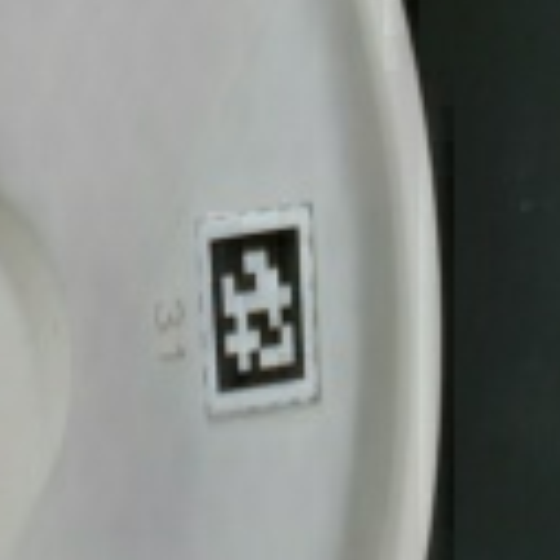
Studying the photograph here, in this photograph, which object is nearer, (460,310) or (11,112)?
(11,112)

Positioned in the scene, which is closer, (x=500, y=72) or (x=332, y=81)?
(x=332, y=81)

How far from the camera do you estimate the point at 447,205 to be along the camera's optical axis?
17.4 cm

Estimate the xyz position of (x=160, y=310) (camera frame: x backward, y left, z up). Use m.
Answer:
(-0.154, 0.026, -0.004)

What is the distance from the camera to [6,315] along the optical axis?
0.126 meters

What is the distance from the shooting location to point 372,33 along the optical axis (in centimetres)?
14.2

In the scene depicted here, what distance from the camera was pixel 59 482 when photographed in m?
0.156

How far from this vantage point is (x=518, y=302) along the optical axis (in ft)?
0.580

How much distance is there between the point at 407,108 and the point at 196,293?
51mm

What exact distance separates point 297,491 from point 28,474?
0.195ft

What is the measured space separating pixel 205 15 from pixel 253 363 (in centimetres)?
4.4

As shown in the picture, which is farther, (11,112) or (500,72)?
(500,72)

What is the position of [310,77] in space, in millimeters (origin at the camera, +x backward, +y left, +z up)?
(-151, -7, 25)

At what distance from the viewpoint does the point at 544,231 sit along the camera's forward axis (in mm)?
177

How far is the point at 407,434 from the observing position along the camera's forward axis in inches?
5.83

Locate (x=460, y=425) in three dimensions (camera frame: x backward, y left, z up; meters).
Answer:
(-0.176, -0.046, -0.021)

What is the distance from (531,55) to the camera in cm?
17.5

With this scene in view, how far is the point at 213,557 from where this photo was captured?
16.0 centimetres

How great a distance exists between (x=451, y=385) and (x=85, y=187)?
0.304ft

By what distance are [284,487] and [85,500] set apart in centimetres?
4.5

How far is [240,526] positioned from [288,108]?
0.055 m
